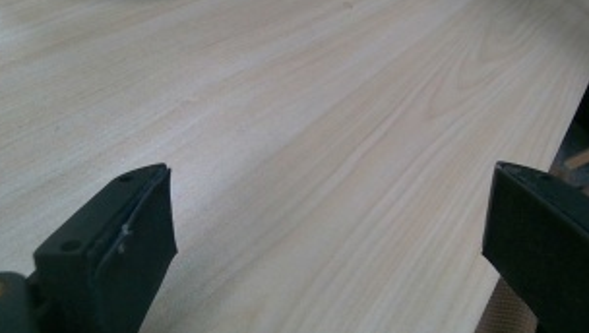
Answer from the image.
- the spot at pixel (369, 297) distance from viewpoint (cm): 16
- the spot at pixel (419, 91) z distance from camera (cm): 23
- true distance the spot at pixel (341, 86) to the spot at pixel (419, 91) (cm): 5
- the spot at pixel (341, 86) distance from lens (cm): 21
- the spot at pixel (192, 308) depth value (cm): 13
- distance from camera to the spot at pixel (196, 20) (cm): 19
